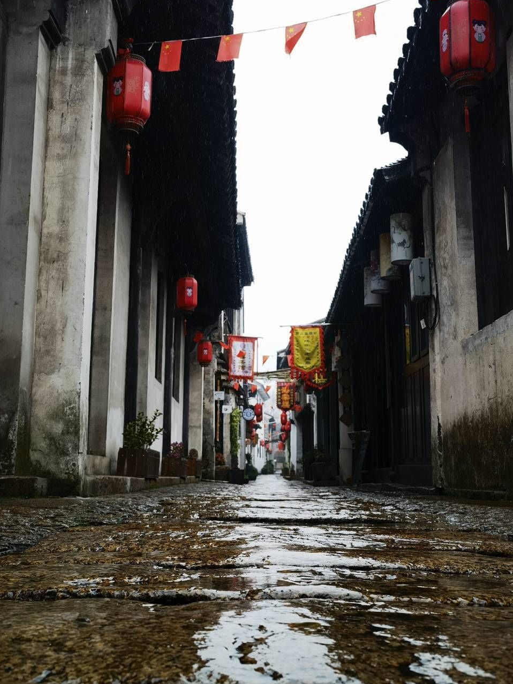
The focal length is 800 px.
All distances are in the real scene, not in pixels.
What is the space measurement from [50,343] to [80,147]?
1.60 meters

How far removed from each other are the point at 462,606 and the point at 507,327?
5.98 metres

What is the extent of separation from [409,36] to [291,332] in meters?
14.9

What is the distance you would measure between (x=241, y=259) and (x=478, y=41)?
63.5ft

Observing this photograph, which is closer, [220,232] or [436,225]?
[436,225]

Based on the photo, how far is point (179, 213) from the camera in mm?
13418

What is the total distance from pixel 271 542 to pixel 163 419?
1096 centimetres

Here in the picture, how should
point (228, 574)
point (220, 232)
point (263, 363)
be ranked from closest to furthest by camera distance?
point (228, 574), point (220, 232), point (263, 363)

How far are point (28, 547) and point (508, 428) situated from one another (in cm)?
547

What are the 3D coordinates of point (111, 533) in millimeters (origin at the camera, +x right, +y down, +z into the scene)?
(-542, 710, 3000)

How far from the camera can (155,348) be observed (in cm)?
1275

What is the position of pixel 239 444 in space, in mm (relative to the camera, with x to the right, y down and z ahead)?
(-809, 4612, 36512)

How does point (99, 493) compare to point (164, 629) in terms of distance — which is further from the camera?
point (99, 493)

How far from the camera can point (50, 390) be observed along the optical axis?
619 cm

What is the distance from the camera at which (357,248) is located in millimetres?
13996

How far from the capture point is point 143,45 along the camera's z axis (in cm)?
814

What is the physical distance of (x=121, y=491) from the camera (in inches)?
307

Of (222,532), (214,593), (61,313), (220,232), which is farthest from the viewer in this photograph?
(220,232)

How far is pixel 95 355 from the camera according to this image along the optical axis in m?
8.31

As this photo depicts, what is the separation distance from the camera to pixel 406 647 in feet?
3.31

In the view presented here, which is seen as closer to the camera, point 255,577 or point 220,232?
point 255,577

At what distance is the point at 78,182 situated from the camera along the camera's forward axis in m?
6.33

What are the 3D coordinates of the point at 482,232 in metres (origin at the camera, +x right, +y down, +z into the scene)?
(2.35, -1.15, 8.39)
